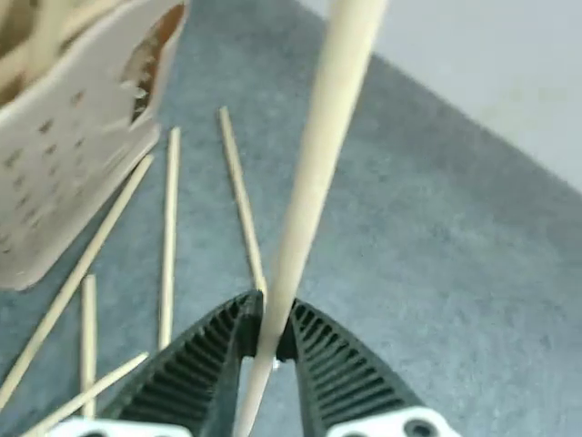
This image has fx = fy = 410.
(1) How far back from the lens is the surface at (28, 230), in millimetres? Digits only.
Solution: 193
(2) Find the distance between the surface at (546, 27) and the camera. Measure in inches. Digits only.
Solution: 13.7
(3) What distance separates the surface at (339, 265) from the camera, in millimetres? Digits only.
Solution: 323
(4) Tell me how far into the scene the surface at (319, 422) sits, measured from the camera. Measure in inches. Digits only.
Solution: 3.1
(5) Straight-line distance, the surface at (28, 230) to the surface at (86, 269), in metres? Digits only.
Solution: 0.056
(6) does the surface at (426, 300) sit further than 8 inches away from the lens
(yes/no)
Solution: yes
